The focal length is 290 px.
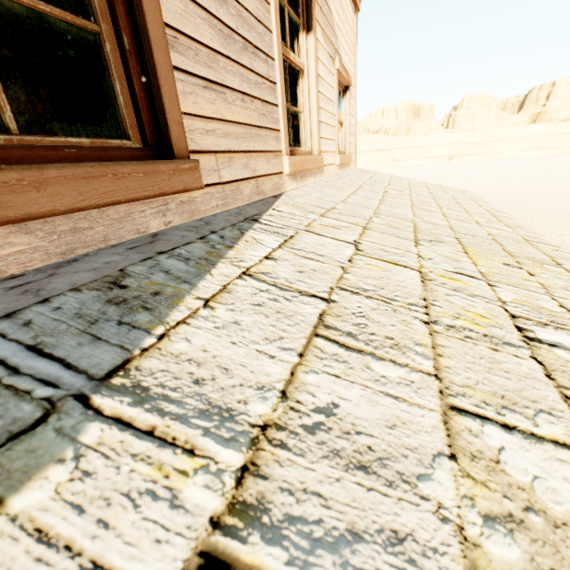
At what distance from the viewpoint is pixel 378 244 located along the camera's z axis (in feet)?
5.42

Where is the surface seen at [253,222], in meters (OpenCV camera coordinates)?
(-0.17, -0.34, 1.62)

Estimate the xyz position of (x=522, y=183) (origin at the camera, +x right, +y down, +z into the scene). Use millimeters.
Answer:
(26093, -11140, 32052)

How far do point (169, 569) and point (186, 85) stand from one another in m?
1.67

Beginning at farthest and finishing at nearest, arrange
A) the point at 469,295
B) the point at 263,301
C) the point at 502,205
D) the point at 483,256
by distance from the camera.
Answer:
the point at 502,205
the point at 483,256
the point at 469,295
the point at 263,301

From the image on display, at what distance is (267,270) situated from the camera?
1095 millimetres

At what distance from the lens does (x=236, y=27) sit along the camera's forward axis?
1757mm

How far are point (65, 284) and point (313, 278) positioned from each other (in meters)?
0.76

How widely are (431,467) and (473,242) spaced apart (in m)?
2.04

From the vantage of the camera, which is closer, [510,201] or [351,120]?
[351,120]

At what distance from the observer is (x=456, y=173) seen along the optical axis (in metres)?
52.3

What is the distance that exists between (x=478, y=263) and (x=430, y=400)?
1319 mm

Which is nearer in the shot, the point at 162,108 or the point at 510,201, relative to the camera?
the point at 162,108

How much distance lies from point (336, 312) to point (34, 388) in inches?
28.2

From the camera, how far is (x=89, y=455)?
0.43m

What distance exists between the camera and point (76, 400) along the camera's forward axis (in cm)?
50

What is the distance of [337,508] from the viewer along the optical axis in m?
0.42

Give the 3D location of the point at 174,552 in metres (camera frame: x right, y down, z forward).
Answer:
(-0.13, 0.32, 0.35)

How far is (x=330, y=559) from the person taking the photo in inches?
14.4

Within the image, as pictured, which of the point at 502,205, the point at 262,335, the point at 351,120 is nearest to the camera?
the point at 262,335

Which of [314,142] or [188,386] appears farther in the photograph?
[314,142]

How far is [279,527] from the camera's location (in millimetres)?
387

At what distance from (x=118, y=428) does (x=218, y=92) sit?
5.66 feet
